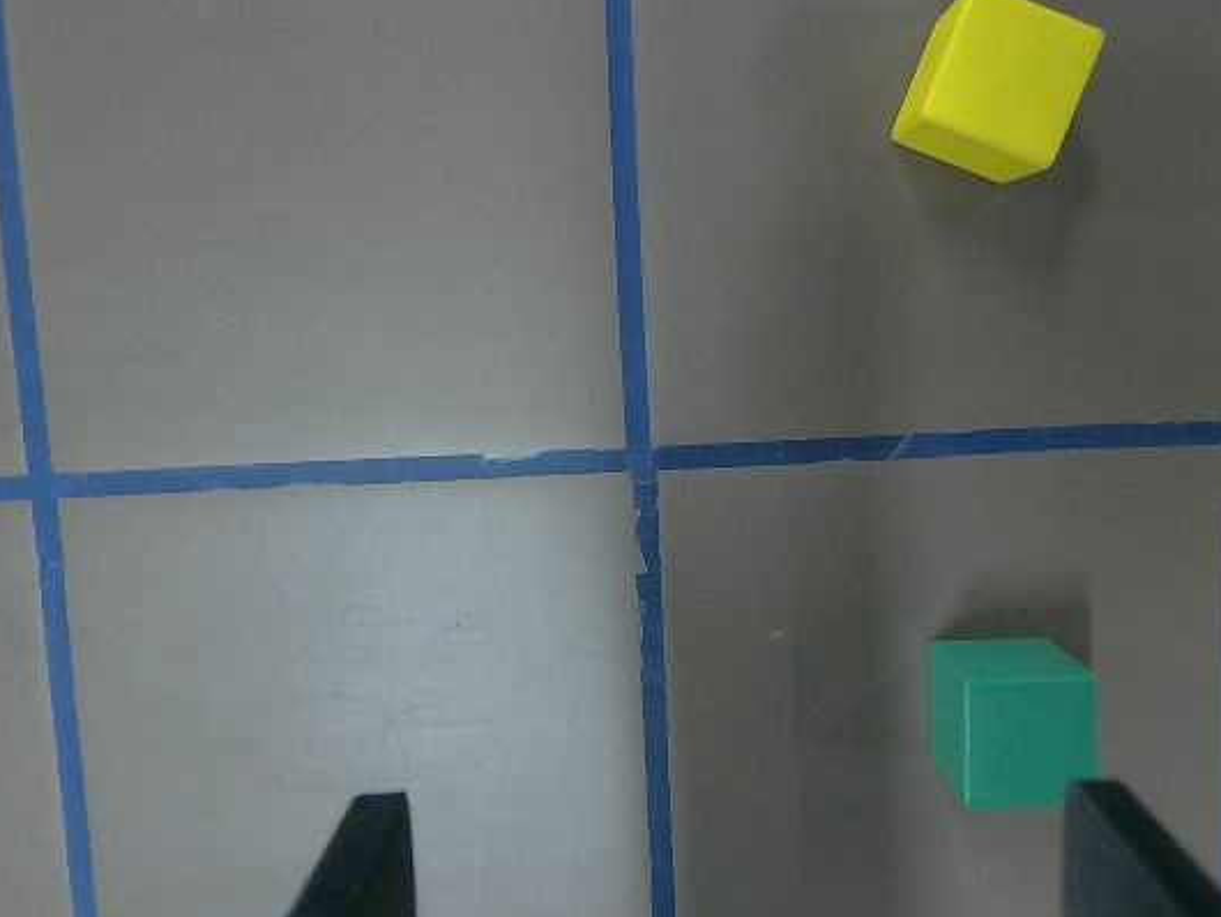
<question>Give me the width of the green cube at (1012,699), please. (in centimetres) A rough figure will do.</question>
<answer>Something like 6 cm.</answer>
<question>Depth reading at the green cube at (1012,699)? (in centimetres) A rough figure will do.</question>
<answer>Close to 39 cm.</answer>
<question>So how far is the yellow cube at (1005,65) from the green cube at (1012,699)? (in centimetres) A rough figure will do.</question>
<answer>It comes to 22 cm.</answer>
